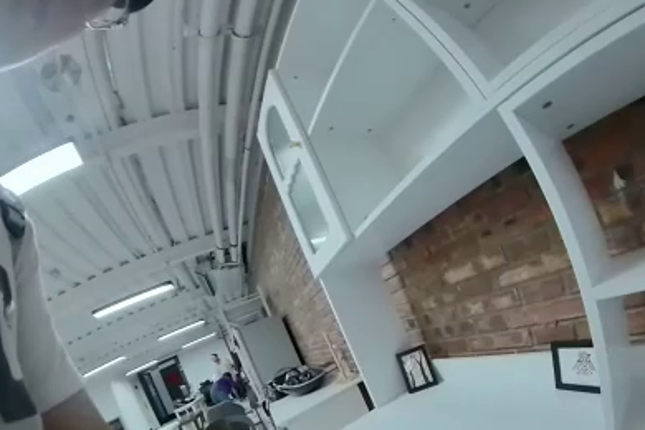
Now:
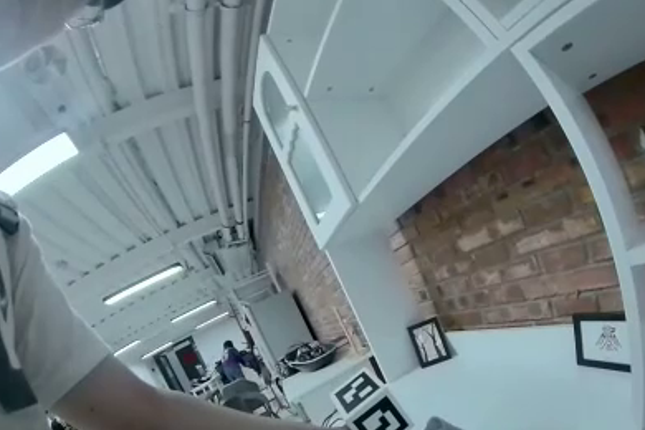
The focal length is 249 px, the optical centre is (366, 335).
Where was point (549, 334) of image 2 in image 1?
[530, 360]
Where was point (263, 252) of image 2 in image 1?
[255, 275]
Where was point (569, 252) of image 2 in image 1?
[548, 284]
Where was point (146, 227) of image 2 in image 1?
[141, 243]
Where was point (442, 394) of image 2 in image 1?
[428, 418]
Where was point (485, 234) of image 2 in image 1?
[470, 267]
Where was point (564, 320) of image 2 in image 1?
[543, 347]
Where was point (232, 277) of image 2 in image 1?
[222, 298]
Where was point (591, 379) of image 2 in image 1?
[568, 401]
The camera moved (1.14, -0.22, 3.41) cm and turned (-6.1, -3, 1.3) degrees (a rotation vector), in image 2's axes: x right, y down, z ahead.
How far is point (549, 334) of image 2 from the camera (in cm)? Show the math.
In image 1: (530, 360)
Lens distortion: too large to triangulate
Depth by eye ≈ 50.9 cm
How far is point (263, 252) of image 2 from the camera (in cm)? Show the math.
In image 1: (255, 275)
Lens distortion: too large to triangulate
Depth by eye ≈ 341.6 cm
